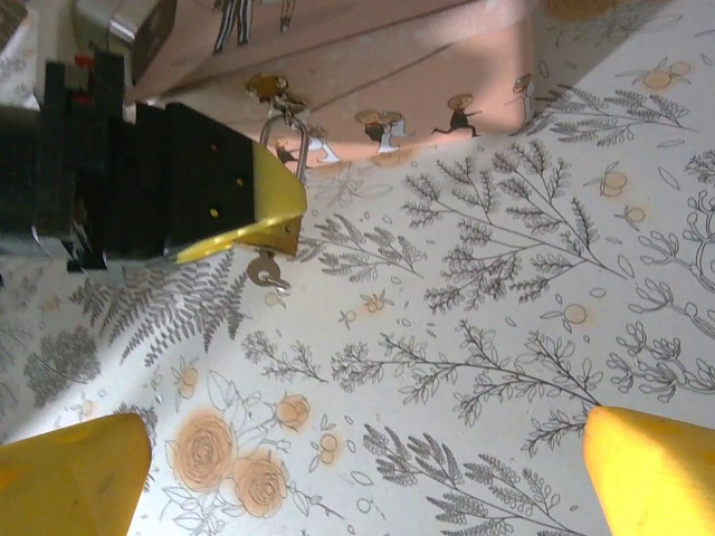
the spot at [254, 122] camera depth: 23.8 cm.
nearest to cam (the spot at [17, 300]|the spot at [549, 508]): The spot at [549, 508].
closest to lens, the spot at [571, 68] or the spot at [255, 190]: The spot at [255, 190].
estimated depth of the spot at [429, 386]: 20.6 cm.
